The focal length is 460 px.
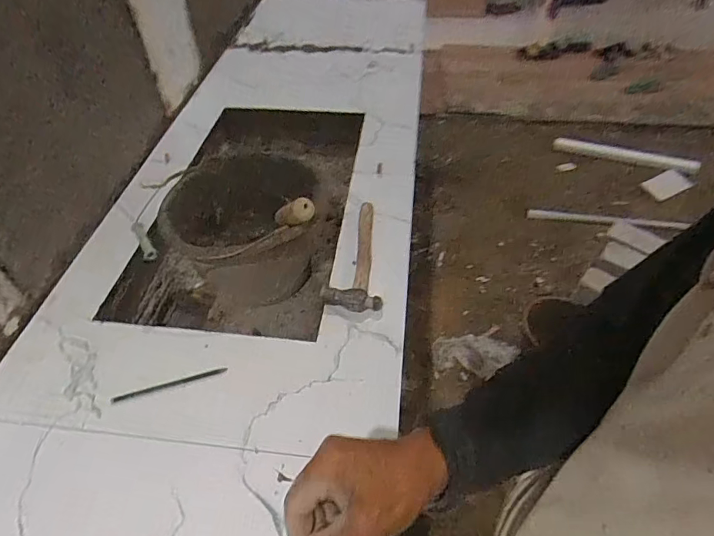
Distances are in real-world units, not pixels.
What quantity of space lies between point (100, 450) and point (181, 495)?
0.14m

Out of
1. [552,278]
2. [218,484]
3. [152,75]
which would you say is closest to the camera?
[218,484]

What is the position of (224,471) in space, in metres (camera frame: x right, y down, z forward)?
(-0.167, 0.256, 0.574)

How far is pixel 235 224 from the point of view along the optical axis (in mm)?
901

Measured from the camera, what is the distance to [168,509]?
1.788 feet

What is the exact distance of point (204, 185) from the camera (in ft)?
2.80

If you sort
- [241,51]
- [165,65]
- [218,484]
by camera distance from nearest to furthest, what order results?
[218,484]
[165,65]
[241,51]

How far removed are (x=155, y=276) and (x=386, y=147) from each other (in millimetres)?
599

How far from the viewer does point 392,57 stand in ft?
4.45

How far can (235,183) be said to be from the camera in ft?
2.90

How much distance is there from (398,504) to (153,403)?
1.448 feet

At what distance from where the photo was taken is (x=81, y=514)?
1.792 ft

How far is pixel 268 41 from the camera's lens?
1.47m

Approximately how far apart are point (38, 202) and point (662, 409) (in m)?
0.88

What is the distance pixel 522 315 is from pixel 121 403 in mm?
1433

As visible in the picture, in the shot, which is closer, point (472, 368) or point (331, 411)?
point (331, 411)

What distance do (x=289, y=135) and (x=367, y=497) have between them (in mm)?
1086

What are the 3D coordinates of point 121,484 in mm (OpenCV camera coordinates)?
(-292, 268, 567)

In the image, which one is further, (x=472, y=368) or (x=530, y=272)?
(x=530, y=272)

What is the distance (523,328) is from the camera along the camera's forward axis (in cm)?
165.0

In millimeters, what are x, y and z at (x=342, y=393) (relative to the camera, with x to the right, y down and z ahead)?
(-20, 176, 643)

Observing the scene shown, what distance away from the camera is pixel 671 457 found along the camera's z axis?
0.25m

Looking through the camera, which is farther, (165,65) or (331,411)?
(165,65)
